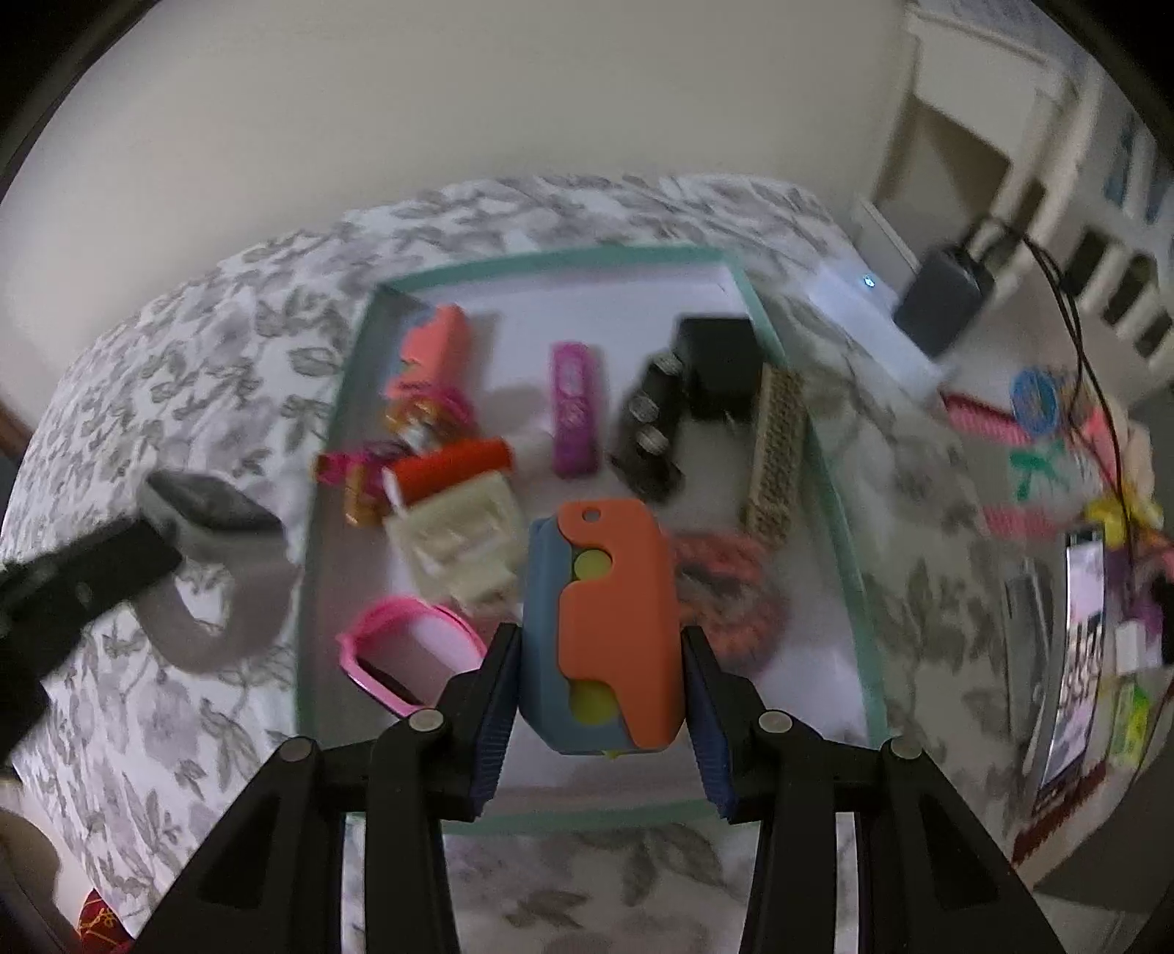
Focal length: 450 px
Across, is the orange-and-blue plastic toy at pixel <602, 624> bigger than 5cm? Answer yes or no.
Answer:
no
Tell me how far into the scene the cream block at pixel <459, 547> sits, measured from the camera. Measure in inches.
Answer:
I'd say 6.7in.
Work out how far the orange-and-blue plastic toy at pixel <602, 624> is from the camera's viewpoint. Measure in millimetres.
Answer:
Looks like 108mm.
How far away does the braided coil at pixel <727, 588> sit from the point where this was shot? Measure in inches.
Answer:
Roughly 6.3in.
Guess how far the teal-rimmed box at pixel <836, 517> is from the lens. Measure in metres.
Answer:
Looks like 0.176m.
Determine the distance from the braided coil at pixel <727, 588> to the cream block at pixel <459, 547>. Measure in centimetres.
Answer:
Estimated: 10.3cm.
